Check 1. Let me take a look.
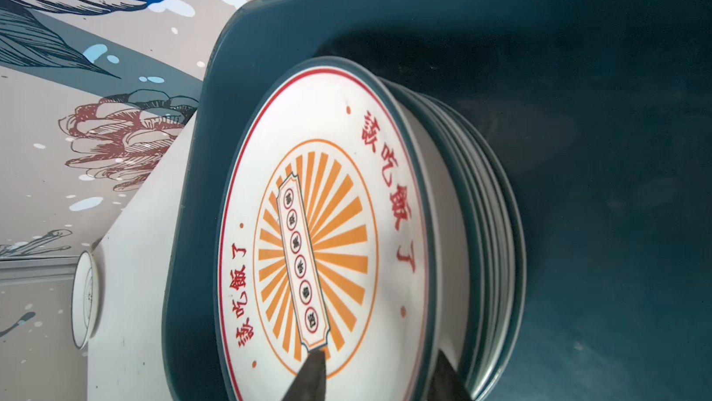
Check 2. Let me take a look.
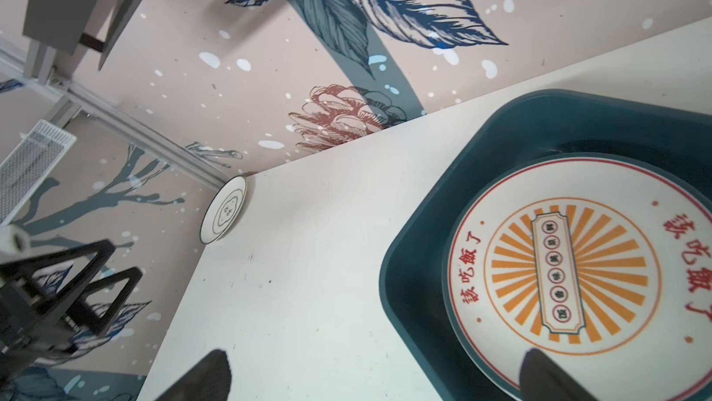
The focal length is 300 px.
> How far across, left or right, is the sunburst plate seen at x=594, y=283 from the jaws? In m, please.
0.154 right
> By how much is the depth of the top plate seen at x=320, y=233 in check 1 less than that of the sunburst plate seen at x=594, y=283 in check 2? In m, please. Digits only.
0.059
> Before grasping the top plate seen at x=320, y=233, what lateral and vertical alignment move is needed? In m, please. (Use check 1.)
0.025 left, 0.006 up
